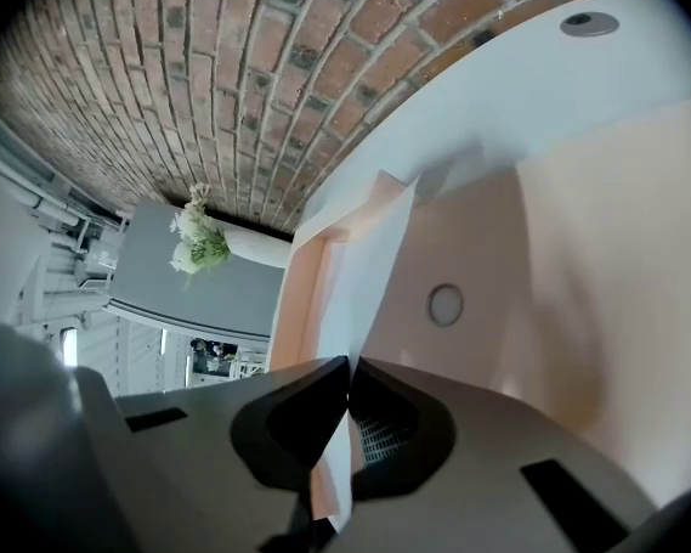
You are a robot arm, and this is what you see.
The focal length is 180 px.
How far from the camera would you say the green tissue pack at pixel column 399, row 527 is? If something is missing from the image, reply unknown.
unknown

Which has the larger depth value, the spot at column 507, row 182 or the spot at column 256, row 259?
The spot at column 256, row 259

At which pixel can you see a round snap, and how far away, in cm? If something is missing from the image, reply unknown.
column 446, row 304, 11.0 centimetres

